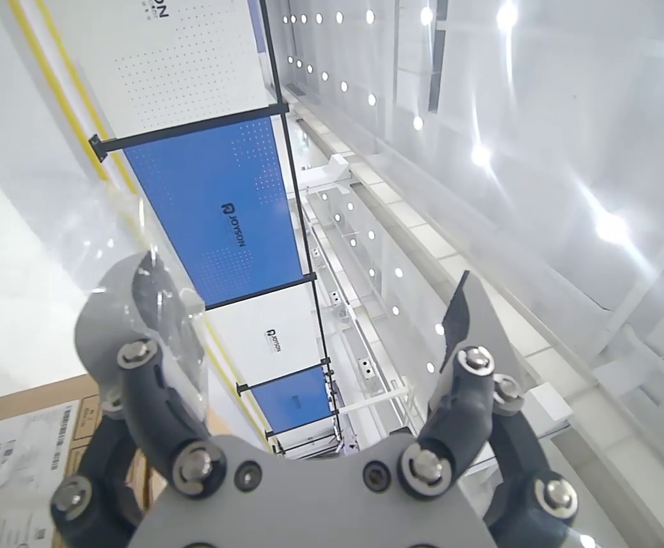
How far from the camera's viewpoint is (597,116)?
5.00m

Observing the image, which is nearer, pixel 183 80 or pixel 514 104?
pixel 183 80

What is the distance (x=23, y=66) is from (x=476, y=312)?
6.573 feet

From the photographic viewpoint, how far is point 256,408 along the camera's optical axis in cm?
384.8

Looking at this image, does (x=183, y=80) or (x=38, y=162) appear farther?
(x=183, y=80)

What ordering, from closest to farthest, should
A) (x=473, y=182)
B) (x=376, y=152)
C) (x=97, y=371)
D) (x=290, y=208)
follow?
(x=97, y=371), (x=290, y=208), (x=473, y=182), (x=376, y=152)

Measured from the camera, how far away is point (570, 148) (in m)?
5.60

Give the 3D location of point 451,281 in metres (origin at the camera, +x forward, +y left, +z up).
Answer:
(7.776, -2.973, -0.178)

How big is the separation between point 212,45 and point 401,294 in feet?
27.34

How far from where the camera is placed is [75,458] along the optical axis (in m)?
0.20

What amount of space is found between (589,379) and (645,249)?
266.3cm

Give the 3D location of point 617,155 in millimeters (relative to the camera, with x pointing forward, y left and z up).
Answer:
(4958, -4777, 1964)

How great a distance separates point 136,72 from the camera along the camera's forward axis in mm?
1550

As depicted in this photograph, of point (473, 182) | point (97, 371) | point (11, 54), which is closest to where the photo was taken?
point (97, 371)

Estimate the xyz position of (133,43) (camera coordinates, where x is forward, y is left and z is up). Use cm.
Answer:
(146.6, 106.8, 123.9)

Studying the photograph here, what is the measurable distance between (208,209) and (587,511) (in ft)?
25.91

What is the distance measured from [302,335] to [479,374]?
10.333 feet

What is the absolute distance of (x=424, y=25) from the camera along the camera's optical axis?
747.0 cm

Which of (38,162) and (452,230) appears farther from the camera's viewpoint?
(452,230)

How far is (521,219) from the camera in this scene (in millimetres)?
7025

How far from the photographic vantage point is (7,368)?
26.8 centimetres

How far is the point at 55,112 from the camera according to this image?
1.33 meters

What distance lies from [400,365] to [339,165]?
714.2cm
